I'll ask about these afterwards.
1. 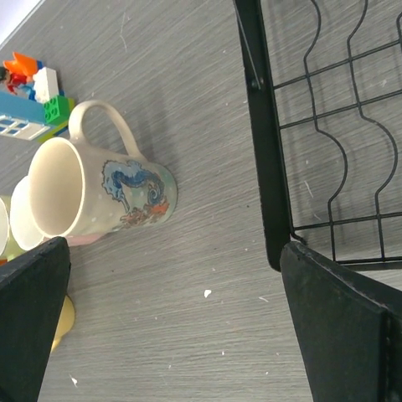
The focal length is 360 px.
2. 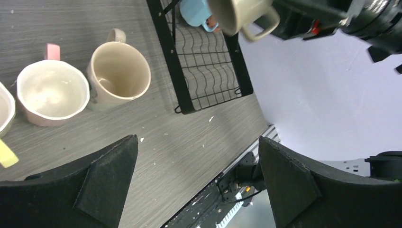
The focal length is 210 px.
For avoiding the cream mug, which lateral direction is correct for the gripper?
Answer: right
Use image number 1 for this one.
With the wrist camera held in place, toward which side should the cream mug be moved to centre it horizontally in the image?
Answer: right
